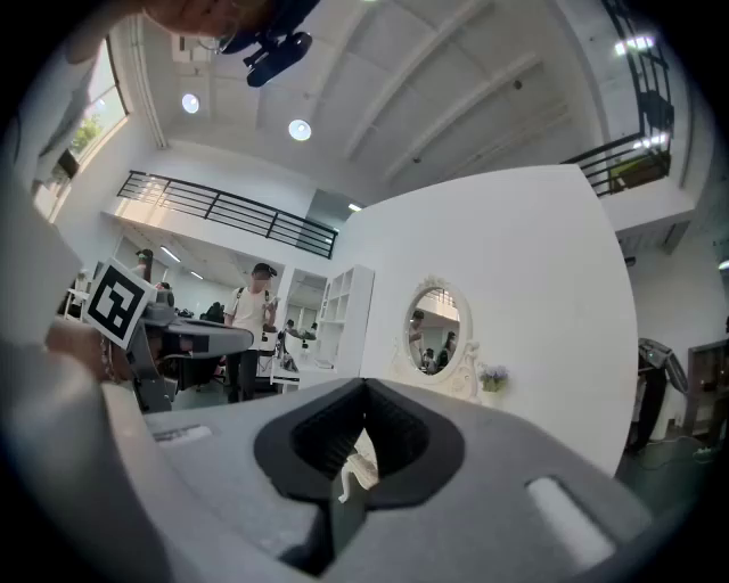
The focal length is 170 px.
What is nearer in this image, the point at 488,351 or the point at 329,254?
the point at 488,351

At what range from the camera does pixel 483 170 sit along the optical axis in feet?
12.246

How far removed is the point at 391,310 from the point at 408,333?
1.013 feet

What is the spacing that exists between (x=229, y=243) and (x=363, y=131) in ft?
14.478

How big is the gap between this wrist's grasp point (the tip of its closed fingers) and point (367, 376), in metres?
1.608

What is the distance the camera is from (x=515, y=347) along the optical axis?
0.611 metres

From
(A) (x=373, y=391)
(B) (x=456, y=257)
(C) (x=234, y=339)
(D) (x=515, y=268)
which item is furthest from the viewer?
(B) (x=456, y=257)

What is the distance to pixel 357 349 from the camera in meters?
1.710

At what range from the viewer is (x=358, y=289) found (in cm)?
185.0

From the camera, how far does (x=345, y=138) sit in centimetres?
393.7

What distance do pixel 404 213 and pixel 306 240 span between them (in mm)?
3029

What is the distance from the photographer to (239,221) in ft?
10.474

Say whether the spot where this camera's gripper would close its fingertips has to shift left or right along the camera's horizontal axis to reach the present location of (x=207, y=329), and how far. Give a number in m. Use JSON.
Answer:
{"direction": "left", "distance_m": 0.165}

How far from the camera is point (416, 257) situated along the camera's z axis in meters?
1.416

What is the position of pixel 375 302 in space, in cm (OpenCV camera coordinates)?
(9.4, 11.9, 179.7)

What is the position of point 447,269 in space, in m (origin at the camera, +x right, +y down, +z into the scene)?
(0.547, -0.148, 1.095)

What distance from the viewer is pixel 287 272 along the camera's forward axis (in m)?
3.582

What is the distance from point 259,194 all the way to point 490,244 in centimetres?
505.1

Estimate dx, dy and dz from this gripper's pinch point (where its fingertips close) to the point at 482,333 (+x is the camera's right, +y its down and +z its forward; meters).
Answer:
(0.604, 0.164, 0.666)

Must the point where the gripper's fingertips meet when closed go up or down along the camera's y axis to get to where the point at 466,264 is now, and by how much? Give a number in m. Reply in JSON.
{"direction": "up", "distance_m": 0.216}

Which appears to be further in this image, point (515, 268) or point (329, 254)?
point (329, 254)

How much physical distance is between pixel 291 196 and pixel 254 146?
191.5 cm

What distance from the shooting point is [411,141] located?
3806 mm

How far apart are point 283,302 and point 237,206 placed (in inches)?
98.94

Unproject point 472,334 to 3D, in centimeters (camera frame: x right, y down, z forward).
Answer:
(56.6, 23.1, 81.9)

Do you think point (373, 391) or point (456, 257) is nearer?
point (373, 391)

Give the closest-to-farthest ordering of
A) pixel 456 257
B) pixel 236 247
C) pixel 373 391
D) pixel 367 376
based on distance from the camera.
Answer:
pixel 373 391 → pixel 456 257 → pixel 367 376 → pixel 236 247
